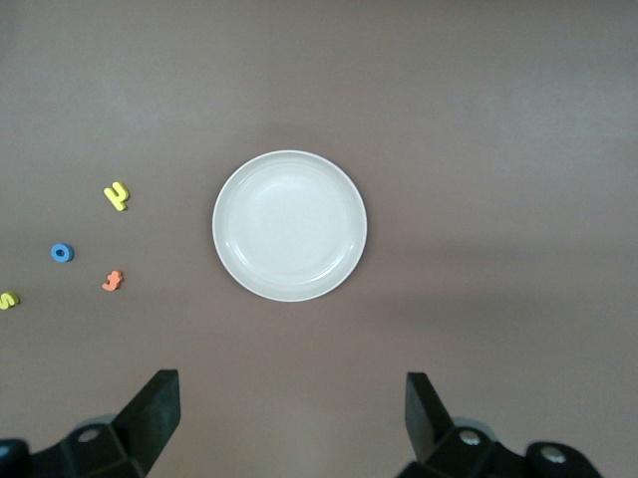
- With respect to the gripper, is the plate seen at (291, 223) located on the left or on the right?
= left
